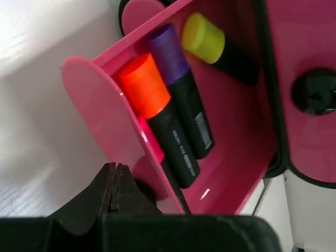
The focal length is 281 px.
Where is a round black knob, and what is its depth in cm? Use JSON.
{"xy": [319, 92], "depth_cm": 17.0}
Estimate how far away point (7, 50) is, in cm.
18.3
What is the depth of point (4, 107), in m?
0.183
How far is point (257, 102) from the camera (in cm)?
28.0
